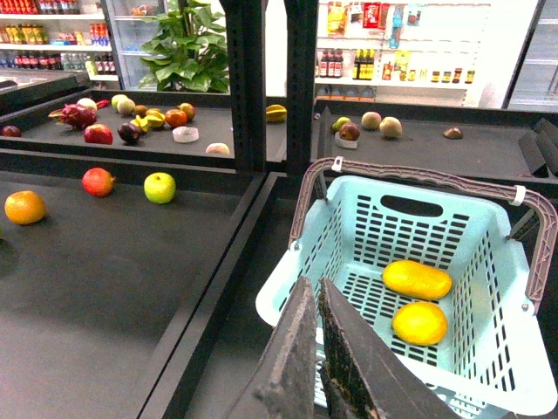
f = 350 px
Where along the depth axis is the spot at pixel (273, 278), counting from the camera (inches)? 16.8 in
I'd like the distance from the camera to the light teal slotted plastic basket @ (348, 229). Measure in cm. 68.9 cm
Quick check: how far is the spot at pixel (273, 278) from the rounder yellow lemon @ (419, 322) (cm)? 27.2 cm
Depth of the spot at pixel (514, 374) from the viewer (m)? 0.343 m
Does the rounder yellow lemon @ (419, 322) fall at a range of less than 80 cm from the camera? yes
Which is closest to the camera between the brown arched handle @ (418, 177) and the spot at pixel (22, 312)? the brown arched handle @ (418, 177)
